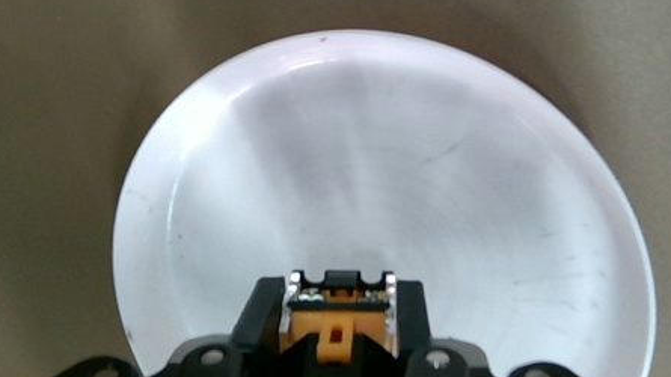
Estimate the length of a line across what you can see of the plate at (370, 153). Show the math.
Physical span ≈ 17.4 cm
Opposite edges: (121, 191), (640, 231)
Span in pixels = sqrt((640 - 121)^2 + (231 - 191)^2) = 521 px
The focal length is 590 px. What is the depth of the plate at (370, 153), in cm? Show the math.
Depth = focal length * physical span / span in pixels = 590 * 17.4 / 521 = 19.7 cm
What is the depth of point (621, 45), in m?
0.181
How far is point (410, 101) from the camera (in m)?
0.193
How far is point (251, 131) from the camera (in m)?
0.206
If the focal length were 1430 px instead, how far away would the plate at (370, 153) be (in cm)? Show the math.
Depth = focal length * physical span / span in pixels = 1430 * 17.4 / 521 = 47.8 cm
